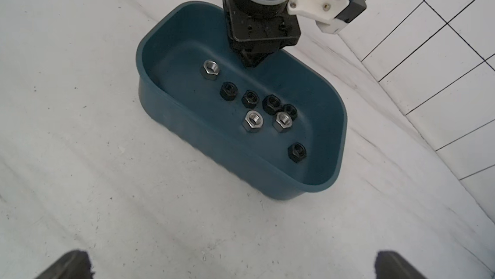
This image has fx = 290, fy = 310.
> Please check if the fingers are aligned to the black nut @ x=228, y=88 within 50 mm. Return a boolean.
false
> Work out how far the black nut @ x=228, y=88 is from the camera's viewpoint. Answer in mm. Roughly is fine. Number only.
398
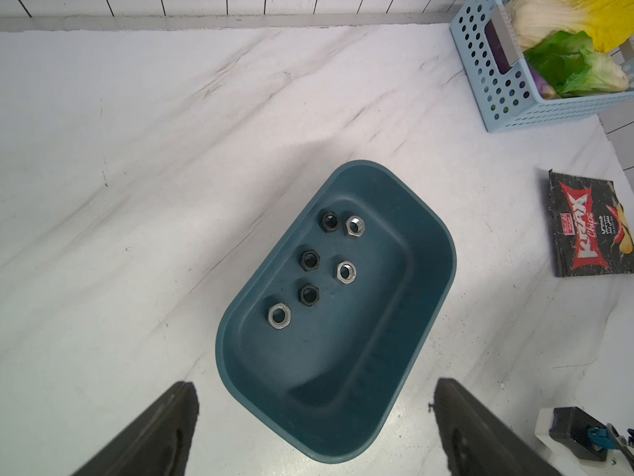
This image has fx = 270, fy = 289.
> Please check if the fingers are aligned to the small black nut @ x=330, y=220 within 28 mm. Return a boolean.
false
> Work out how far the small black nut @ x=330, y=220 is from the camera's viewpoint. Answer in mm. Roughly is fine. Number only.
313
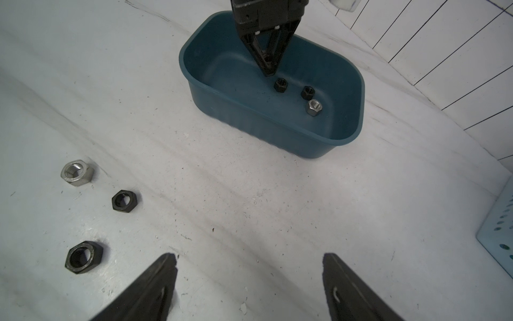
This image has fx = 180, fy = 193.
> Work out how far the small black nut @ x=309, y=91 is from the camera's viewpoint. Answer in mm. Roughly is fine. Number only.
322
